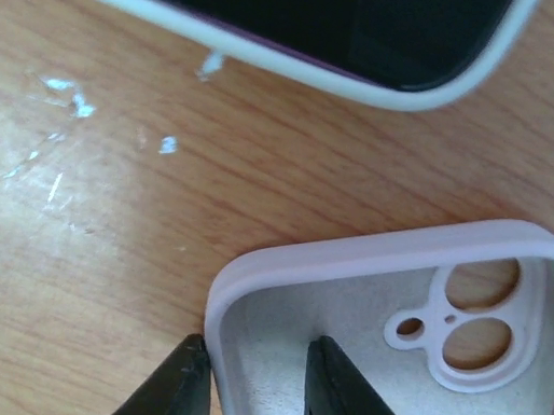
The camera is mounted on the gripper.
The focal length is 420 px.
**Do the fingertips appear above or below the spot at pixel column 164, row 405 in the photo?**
above

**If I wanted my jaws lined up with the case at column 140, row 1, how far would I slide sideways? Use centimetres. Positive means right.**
-1.8

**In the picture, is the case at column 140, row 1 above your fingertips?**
yes

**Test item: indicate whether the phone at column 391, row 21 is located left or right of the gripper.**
right

